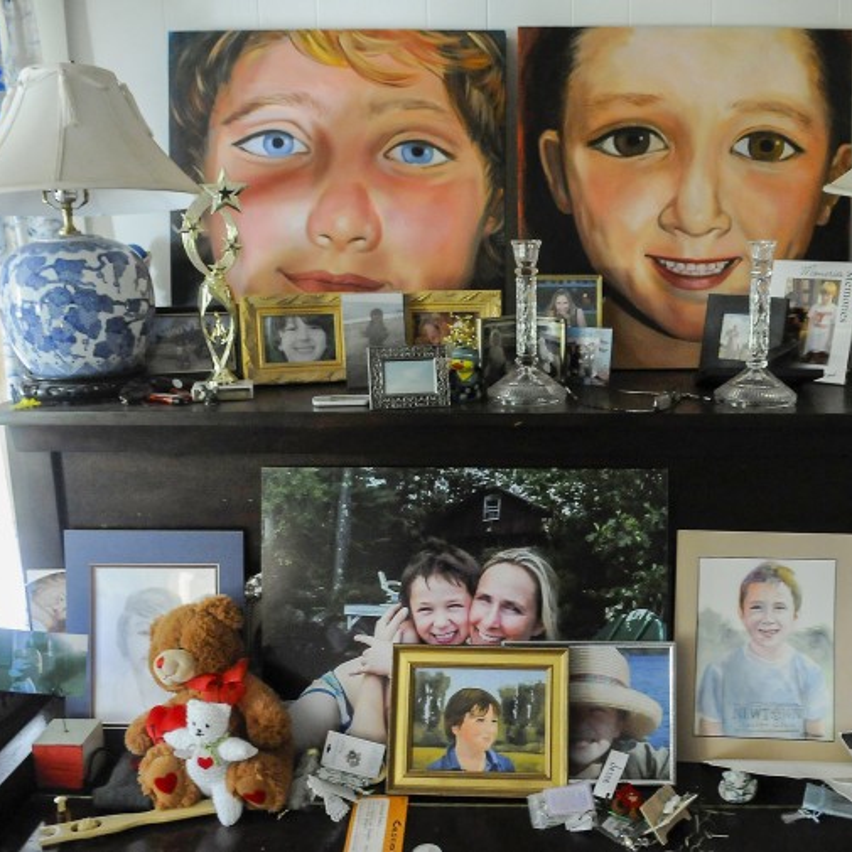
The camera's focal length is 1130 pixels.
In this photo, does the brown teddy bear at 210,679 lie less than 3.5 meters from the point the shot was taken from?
yes
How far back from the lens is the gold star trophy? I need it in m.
1.84
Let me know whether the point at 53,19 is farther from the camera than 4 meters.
no
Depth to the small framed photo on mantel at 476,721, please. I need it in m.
1.77
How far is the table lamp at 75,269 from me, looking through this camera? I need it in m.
1.70
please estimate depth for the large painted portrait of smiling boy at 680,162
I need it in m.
2.03
